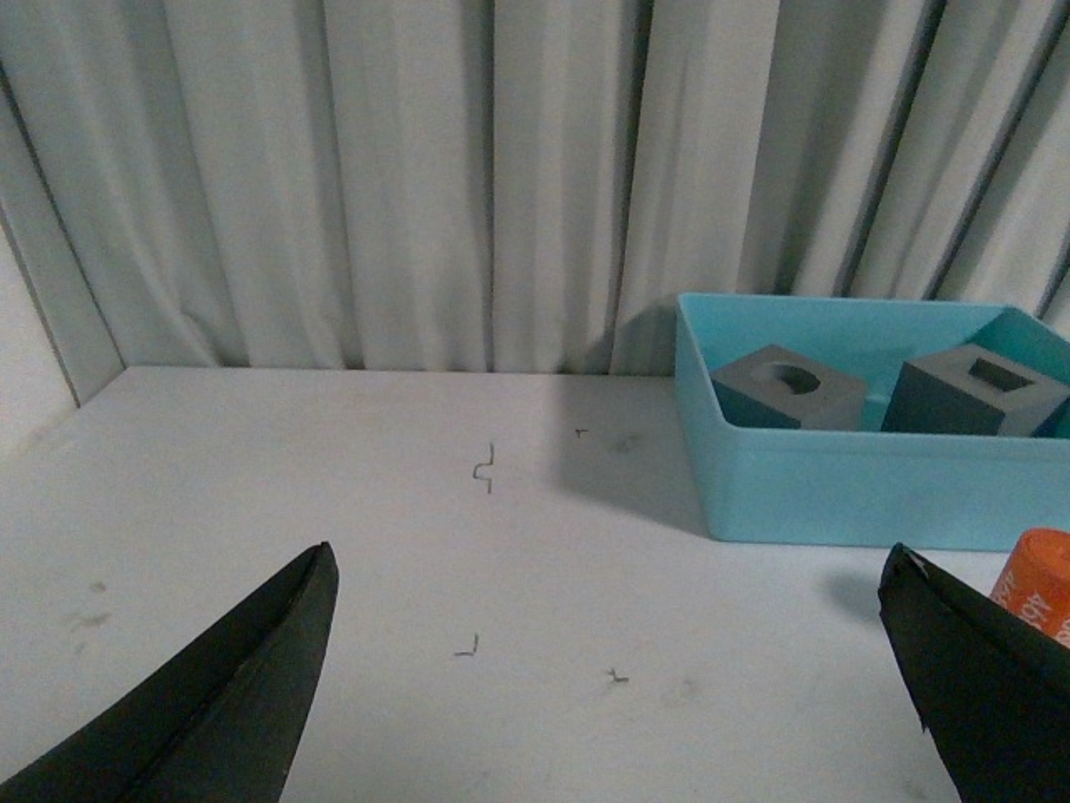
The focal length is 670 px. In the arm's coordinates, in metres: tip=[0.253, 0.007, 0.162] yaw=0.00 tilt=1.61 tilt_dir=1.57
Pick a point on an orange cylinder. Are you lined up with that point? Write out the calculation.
Orange cylinder: pixel (1030, 589)
Going straight down, the gripper lands: below the picture
Offset right in the picture ≈ 0.269 m
Offset up in the picture ≈ 0.191 m
Picture right, in the arm's axes = (cos(yaw), sin(yaw)) = (cos(0.00), sin(0.00)) = (1.000, 0.000)
Picture up, in the arm's axes = (-sin(yaw), cos(yaw)) = (0.000, 1.000)
Move = offset right × picture right + offset up × picture up = 0.269 × (1.000, 0.000) + 0.191 × (0.000, 1.000) = (0.269, 0.191) m
Goal = tip + move = (0.253, 0.007) + (0.269, 0.191) = (0.522, 0.198) m
Distance to move = √(0.269² + 0.191²) = 0.330 m
Lined up (within 0.02 m)? 0.330 ≥ 0.02, so no
